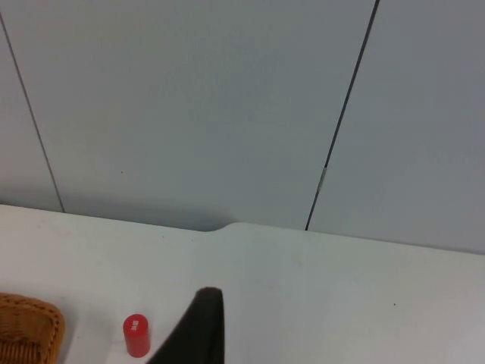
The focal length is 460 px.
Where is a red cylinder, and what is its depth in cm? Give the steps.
Position in the image: (135, 335)
Edge pixels: (124, 337), (149, 335)
Apparent span = sqrt((149 - 124)**2 + (337 - 335)**2) = 25 px
Physical span ~ 2.9 cm
Distance from the camera = focal length * physical span / apparent span = 460 * 2.9 / 25 = 53.4 cm
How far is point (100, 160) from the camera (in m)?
0.677
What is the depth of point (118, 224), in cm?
73.0
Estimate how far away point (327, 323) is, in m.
0.642
